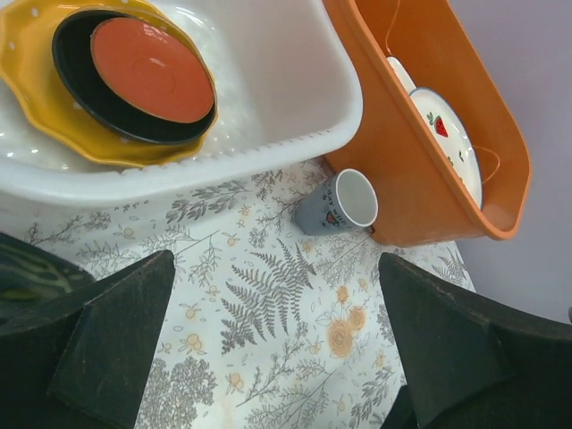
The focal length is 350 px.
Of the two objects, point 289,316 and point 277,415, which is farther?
point 289,316

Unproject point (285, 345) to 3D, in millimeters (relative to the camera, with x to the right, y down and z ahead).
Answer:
(7, 143, 391)

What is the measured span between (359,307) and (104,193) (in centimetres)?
38.3

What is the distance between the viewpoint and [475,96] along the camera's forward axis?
0.559 m

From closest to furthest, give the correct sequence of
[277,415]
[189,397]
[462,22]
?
1. [189,397]
2. [277,415]
3. [462,22]

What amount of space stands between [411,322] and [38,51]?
14.46 inches

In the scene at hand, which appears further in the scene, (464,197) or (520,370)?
(464,197)

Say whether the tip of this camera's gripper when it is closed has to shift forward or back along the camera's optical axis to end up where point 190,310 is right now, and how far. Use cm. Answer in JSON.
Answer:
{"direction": "forward", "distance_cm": 18.9}

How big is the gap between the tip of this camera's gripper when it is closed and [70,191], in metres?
0.105

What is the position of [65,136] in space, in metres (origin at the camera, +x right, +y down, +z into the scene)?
(-0.178, -0.068, 0.290)

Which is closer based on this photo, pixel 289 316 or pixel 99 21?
pixel 99 21

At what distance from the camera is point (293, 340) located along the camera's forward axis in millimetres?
398

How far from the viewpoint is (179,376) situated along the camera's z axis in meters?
0.316

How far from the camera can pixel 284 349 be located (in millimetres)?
389

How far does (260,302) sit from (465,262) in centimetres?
51.8

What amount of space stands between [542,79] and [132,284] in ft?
2.250

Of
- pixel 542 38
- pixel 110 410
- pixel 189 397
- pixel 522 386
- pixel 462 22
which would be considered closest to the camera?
pixel 522 386

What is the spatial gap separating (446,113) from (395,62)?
0.374ft

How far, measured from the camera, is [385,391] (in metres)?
0.462

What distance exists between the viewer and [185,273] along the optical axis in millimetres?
346

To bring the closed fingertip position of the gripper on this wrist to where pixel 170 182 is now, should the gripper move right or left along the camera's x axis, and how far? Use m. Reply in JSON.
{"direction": "left", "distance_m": 0.061}

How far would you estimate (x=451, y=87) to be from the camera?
1.870ft

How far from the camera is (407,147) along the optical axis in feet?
1.277

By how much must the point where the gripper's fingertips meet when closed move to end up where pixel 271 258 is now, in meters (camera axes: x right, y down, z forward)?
(-0.008, 0.030, 0.262)

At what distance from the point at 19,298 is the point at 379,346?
1.361 ft

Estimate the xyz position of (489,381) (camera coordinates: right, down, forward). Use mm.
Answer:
(44, 34, 72)

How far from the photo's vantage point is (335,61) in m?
0.357
